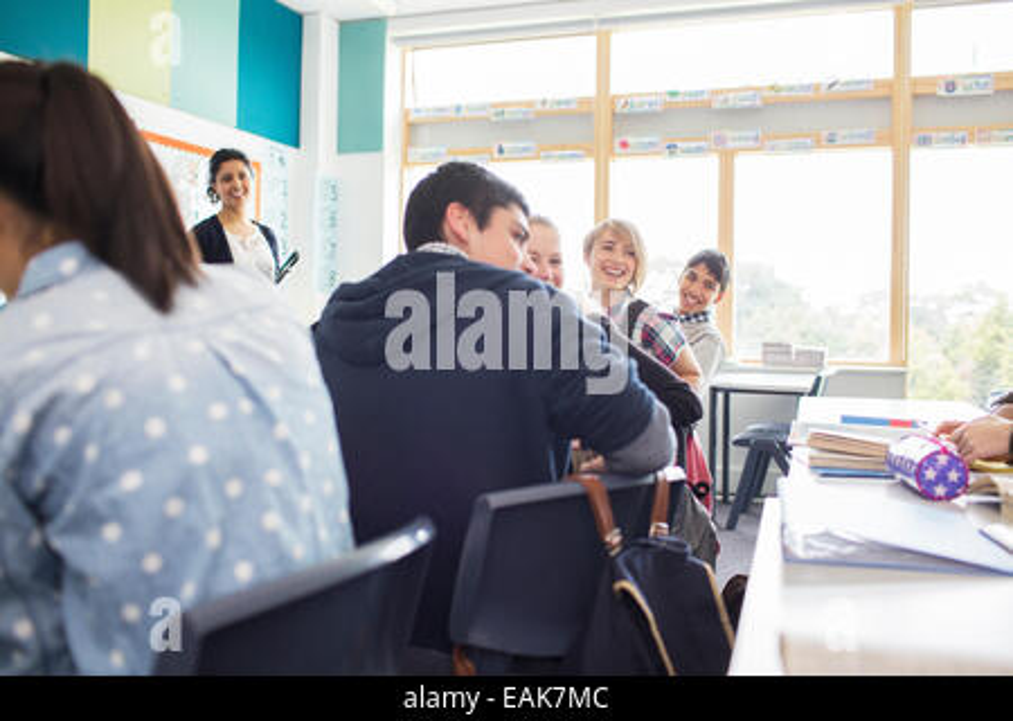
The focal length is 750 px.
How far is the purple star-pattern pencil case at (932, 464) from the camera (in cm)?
118.5
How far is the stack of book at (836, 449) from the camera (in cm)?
142.1
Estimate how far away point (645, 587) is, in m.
0.942
